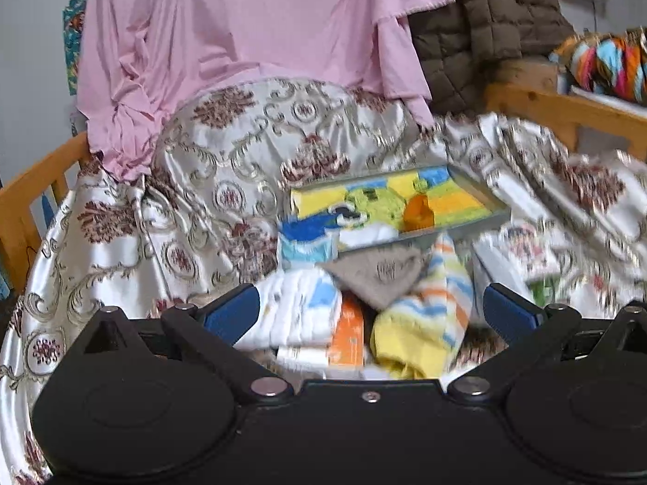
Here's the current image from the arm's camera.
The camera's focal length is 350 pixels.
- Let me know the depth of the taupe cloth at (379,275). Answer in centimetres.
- 36.8 cm
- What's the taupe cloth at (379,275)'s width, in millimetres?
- 96 mm
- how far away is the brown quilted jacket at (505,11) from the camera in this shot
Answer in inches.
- 29.7 in
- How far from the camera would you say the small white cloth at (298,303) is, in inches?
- 12.2 in
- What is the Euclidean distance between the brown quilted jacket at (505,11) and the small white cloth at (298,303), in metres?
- 0.848 m
